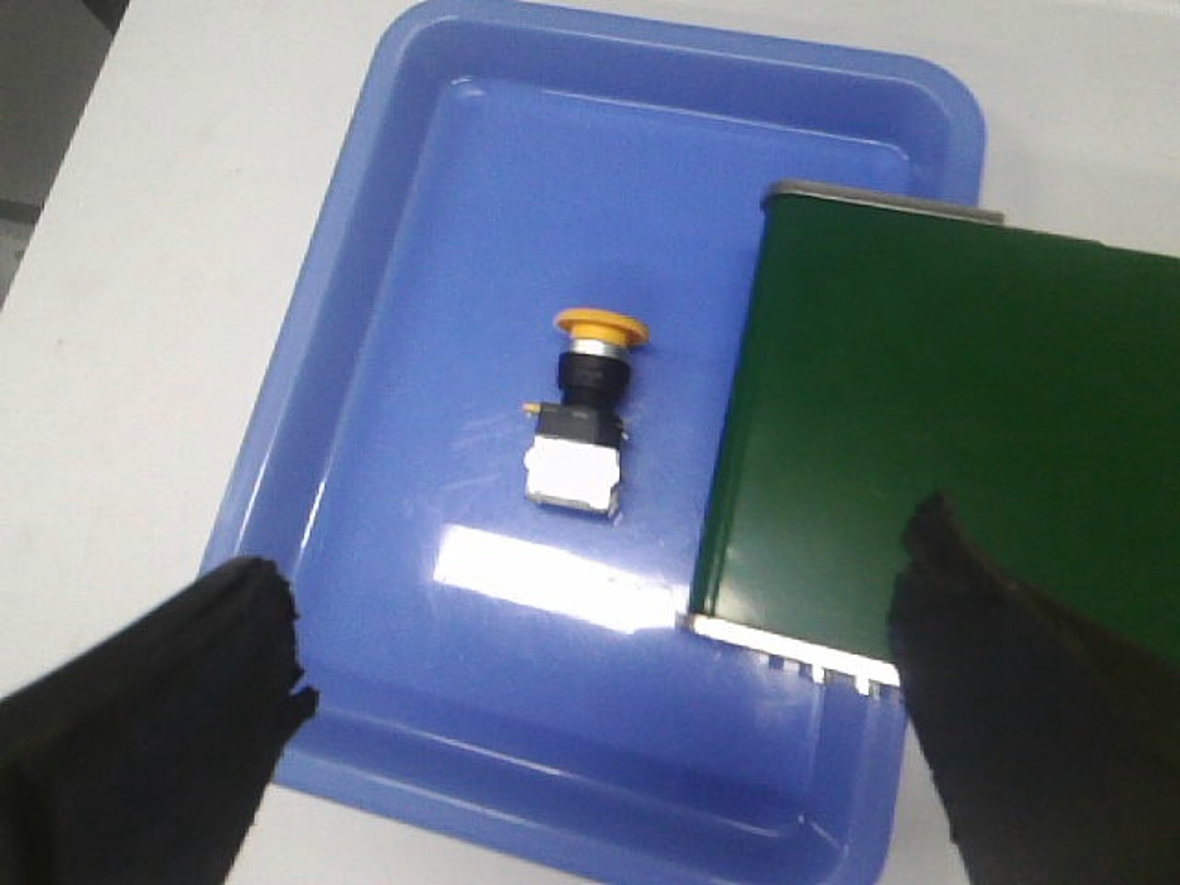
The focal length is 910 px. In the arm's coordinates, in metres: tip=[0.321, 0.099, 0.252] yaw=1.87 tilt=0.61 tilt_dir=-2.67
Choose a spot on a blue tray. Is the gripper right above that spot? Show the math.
Blue tray: pixel (542, 161)
Where the gripper would land: (643, 645)
Gap right in the picture ≈ -0.048 m
Gap up in the picture ≈ 0.207 m
Picture right, in the arm's axes = (cos(yaw), sin(yaw)) = (cos(1.87), sin(1.87)) = (-0.295, 0.956)
Picture up, in the arm's axes = (-sin(yaw), cos(yaw)) = (-0.956, -0.295)
Move = gap right · picture right + gap up · picture up = -0.048 · (-0.295, 0.956) + 0.207 · (-0.956, -0.295) = (-0.184, -0.107) m
Goal = tip + move = (0.321, 0.099) + (-0.184, -0.107) = (0.137, -0.008) m
Length of the move = √((-0.184)² + (-0.107)²) = 0.213 m
Lined up (within 0.02 m)? 0.213 ≥ 0.02, so no
